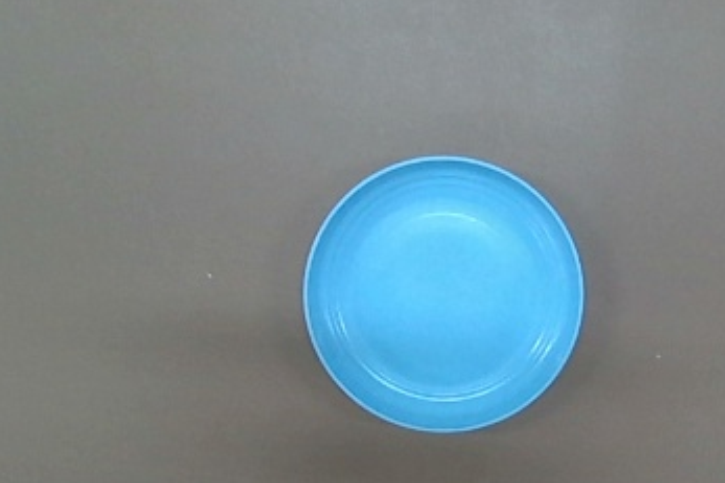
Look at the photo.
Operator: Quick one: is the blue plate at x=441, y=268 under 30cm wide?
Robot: yep
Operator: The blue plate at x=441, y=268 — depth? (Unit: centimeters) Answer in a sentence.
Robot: The distance between the lens and the blue plate at x=441, y=268 is 58.4cm.
